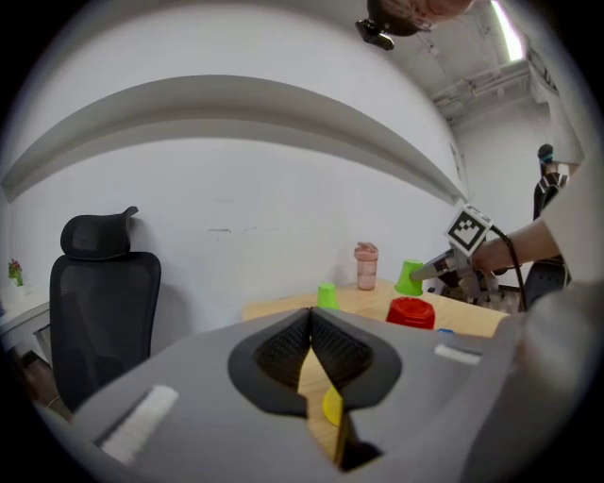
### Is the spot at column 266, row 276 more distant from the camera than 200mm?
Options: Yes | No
Yes

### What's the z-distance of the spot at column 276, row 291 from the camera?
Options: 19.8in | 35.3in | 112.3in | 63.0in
19.8in

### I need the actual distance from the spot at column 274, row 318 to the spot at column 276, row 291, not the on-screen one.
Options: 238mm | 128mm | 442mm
442mm

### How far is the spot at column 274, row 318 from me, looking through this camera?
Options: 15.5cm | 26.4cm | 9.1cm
9.1cm

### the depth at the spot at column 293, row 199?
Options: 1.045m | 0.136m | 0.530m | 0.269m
0.530m

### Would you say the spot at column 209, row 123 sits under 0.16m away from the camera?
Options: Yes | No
No

